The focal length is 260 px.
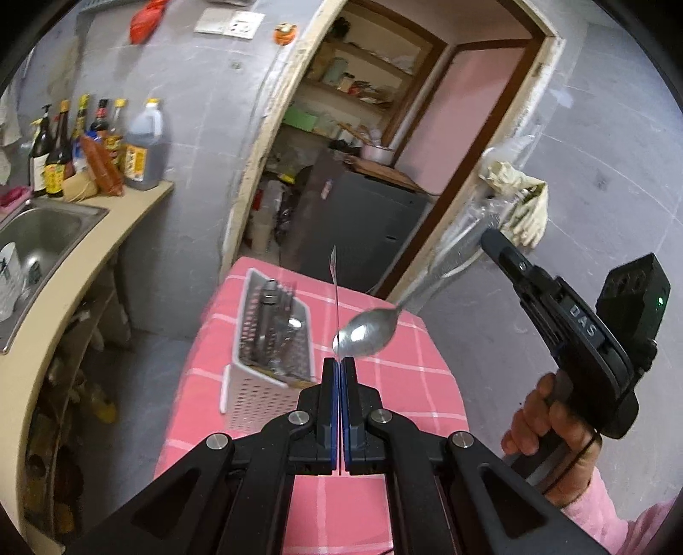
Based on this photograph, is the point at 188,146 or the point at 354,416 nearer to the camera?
the point at 354,416

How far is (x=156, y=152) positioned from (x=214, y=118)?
18.0cm

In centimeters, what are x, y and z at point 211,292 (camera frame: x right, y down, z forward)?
(-48.6, -1.9, 93.8)

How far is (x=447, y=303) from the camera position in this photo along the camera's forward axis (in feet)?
3.311

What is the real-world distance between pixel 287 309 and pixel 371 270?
1237mm

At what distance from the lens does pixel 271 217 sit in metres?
1.671

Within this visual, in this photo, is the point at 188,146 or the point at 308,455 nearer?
the point at 308,455

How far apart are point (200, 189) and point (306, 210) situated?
831mm

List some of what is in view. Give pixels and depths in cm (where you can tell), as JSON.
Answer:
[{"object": "silver spoon", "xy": [366, 335]}, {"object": "steel sink", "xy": [38, 243]}, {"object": "dark cabinet", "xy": [363, 226], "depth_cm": 127.1}, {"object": "open doorway", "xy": [363, 149], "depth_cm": 134.3}, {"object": "thin metal spoon handle", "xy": [335, 273]}, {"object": "white perforated utensil holder", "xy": [265, 384], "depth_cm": 19.5}]

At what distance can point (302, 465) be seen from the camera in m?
0.065

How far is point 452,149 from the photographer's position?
114.9 cm

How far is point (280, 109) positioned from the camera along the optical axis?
0.566 meters

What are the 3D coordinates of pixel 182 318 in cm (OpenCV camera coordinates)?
(-66.6, 8.9, 99.2)

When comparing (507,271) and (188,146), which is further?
(188,146)

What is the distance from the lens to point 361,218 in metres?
1.240

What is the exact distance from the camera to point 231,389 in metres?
0.203

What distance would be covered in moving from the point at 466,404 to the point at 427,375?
0.470 metres

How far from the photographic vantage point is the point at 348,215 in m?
1.214
